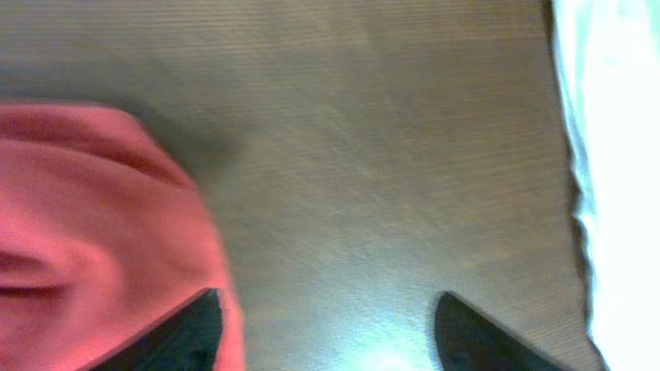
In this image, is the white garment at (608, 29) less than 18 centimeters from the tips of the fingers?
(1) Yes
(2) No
2
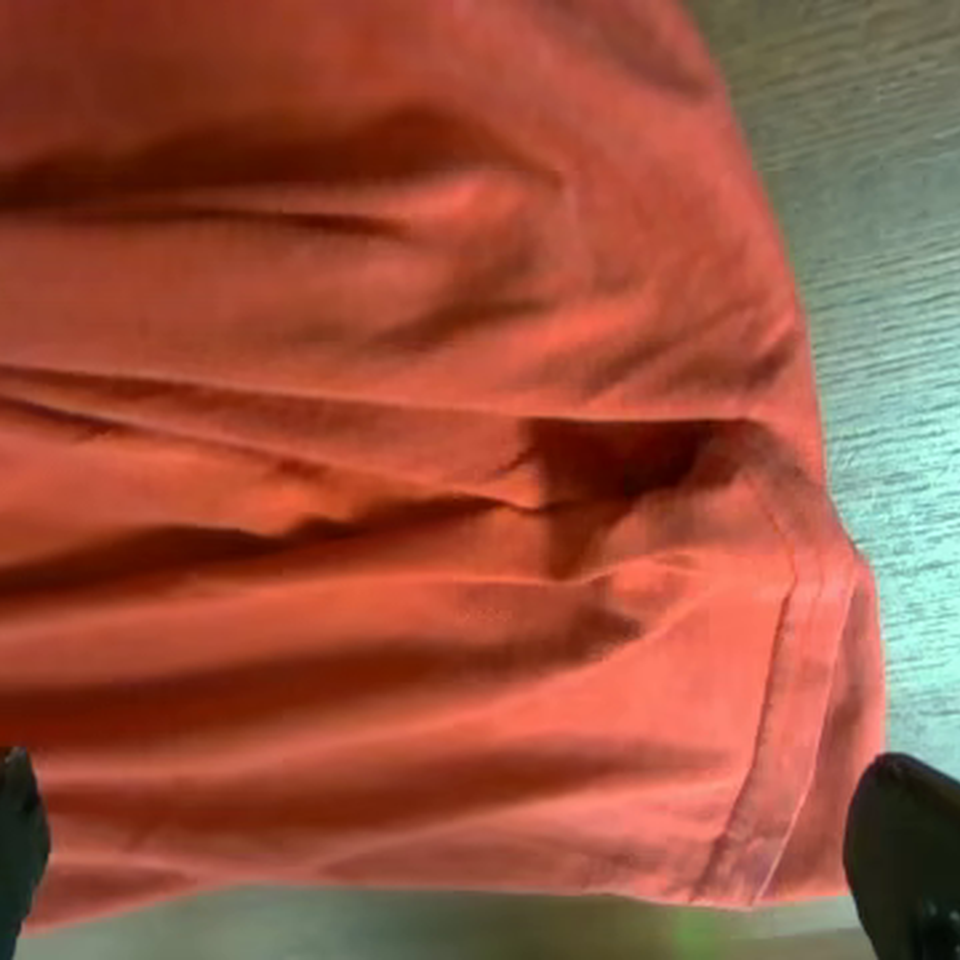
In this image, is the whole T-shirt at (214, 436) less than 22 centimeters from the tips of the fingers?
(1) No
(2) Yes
2
